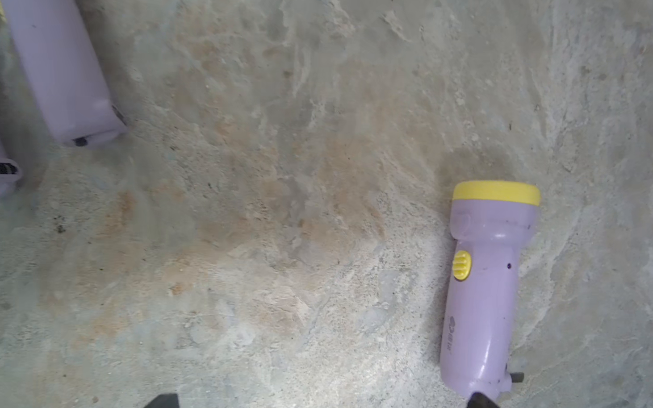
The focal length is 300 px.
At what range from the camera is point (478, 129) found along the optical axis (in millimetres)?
217

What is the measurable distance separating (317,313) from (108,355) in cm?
14.2

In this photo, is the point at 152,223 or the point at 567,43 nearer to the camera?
the point at 152,223

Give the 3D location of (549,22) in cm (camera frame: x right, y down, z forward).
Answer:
(15.6, -11.7, 22.6)

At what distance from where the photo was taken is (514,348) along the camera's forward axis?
0.684ft

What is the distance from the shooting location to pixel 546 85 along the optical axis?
0.730 feet

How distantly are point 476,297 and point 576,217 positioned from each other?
10.5cm

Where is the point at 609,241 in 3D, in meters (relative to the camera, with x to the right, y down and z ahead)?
(0.203, 0.026, 0.217)

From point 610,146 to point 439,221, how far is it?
0.13 m

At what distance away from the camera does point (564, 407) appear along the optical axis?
0.21 meters

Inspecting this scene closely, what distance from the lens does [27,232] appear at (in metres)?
0.19

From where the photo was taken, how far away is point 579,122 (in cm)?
22.2

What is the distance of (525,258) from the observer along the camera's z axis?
21.4cm

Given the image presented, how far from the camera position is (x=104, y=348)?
0.19 metres

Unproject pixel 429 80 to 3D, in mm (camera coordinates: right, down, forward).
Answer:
(70, -79, 217)

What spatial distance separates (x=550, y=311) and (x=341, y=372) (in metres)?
0.15

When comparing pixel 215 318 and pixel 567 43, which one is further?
pixel 567 43

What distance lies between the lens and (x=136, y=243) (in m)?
0.20

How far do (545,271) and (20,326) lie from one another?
361mm

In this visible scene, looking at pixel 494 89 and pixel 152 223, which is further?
pixel 494 89

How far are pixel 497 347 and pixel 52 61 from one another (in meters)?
0.30
